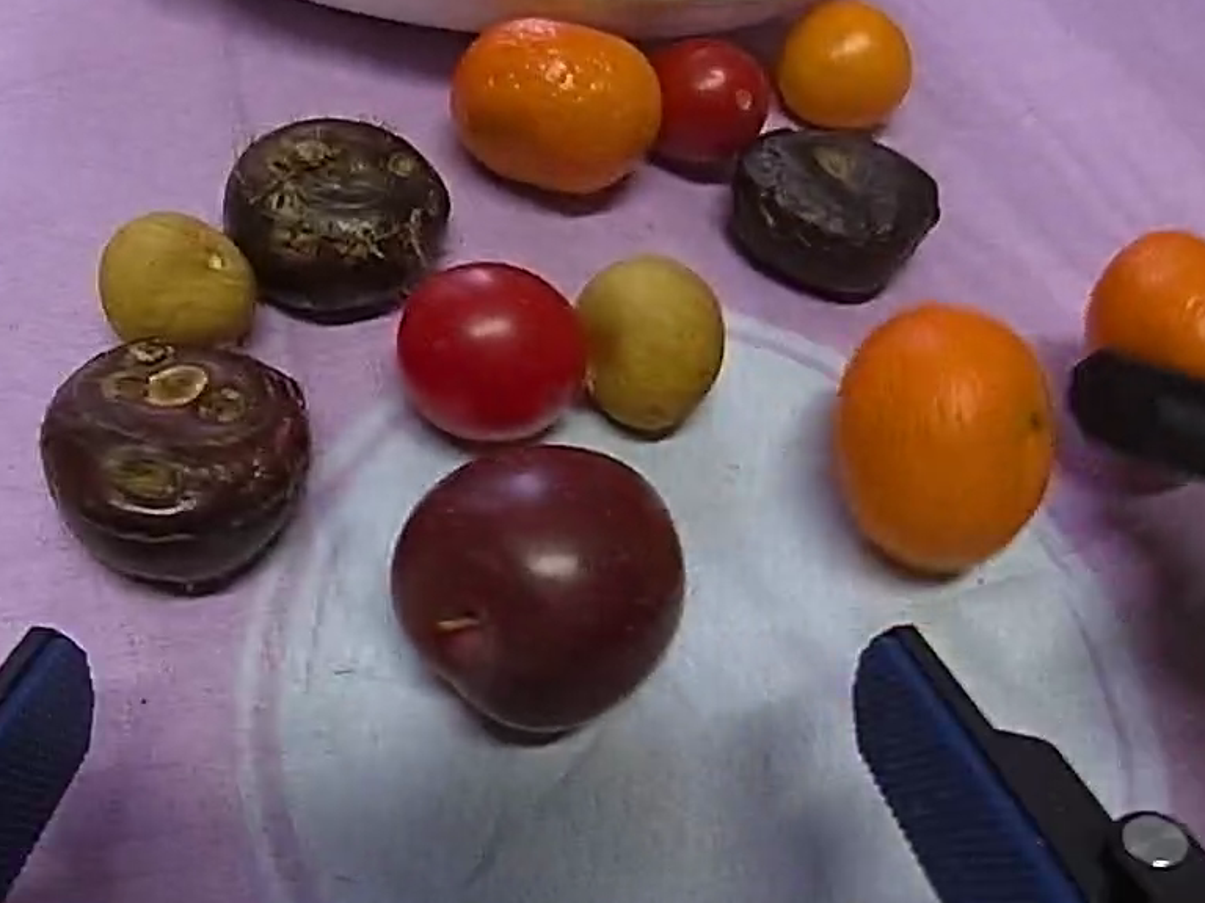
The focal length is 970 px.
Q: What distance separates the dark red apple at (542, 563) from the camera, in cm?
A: Looks like 11.6 centimeters.
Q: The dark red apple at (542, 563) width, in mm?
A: The dark red apple at (542, 563): about 37 millimeters.
